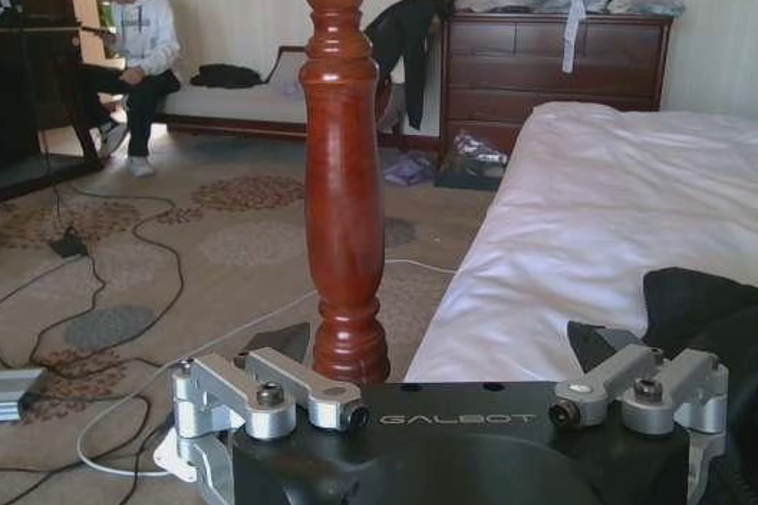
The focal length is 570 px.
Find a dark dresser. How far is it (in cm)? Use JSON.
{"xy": [501, 59], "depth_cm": 304.5}
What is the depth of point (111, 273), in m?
1.969
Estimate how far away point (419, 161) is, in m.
3.162
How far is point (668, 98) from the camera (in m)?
3.335
